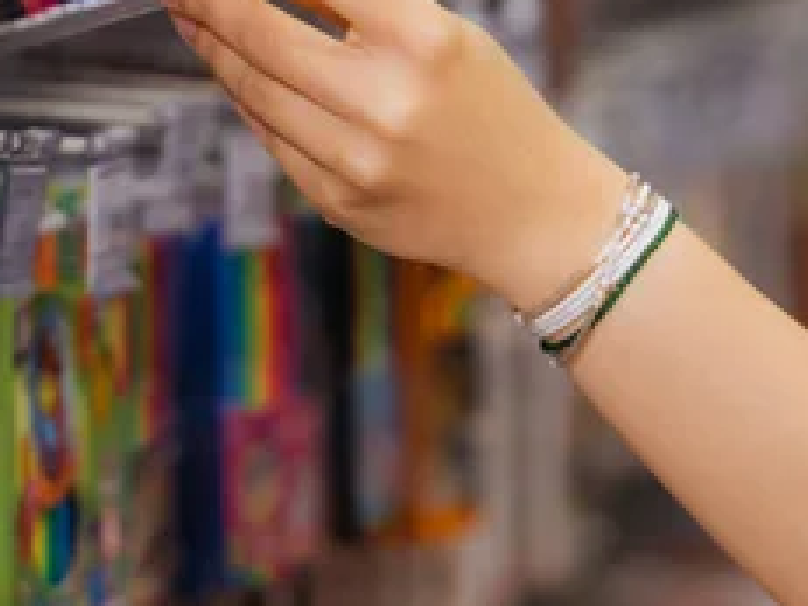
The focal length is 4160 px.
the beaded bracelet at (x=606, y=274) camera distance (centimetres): 133.5
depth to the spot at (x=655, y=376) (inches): 52.6
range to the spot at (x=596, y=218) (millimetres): 1338
